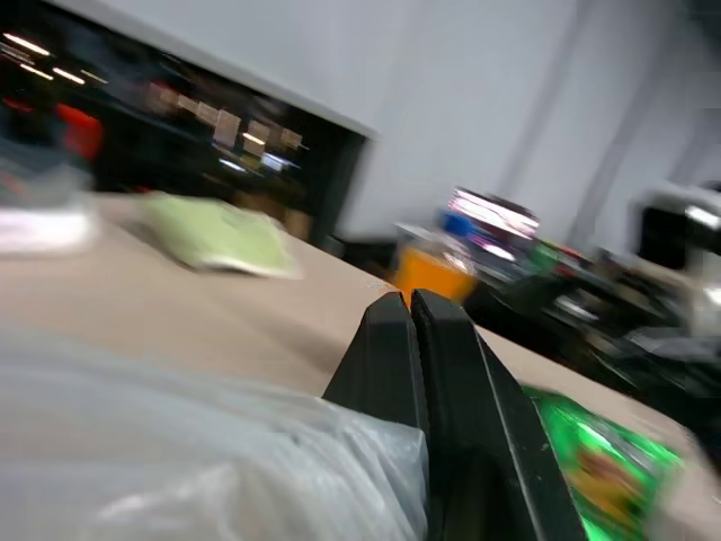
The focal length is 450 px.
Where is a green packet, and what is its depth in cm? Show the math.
Location: (208, 233)
Opposite edges: (150, 227), (284, 243)
Span in the image = sqrt((284 - 150)^2 + (243 - 227)^2) = 135 px
True span: about 16.7 cm
Distance from the camera = focal length * true span / span in the image = 450 * 16.7 / 135 = 55.7 cm
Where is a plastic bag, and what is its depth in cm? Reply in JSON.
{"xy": [126, 450], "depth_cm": 6.0}
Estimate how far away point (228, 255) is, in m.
0.506
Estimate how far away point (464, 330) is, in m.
0.076
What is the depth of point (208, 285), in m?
0.445
